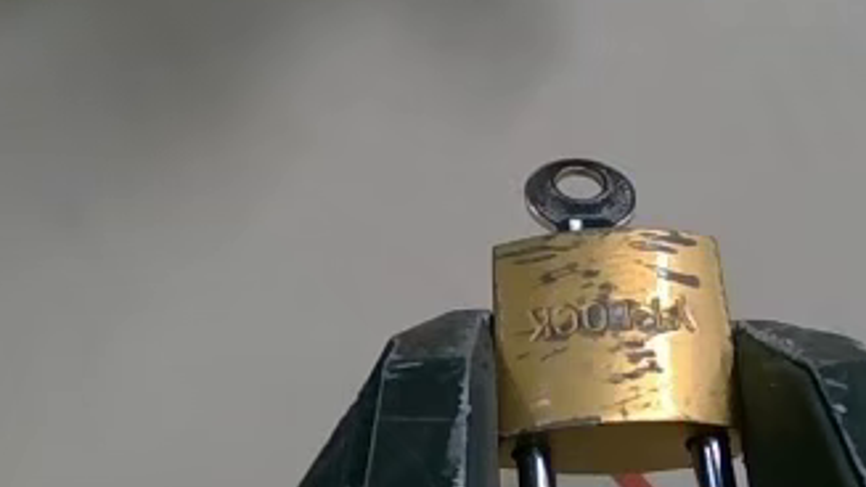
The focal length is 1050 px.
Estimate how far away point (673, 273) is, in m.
0.102
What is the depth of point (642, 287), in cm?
10.0
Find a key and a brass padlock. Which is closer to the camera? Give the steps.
Key: at (578, 194), depth ≈ 12.6 cm
Brass padlock: at (610, 361), depth ≈ 9.7 cm
Compare the depths: 9.7 < 12.6
Closer to the camera: brass padlock
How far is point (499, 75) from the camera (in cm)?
20.0
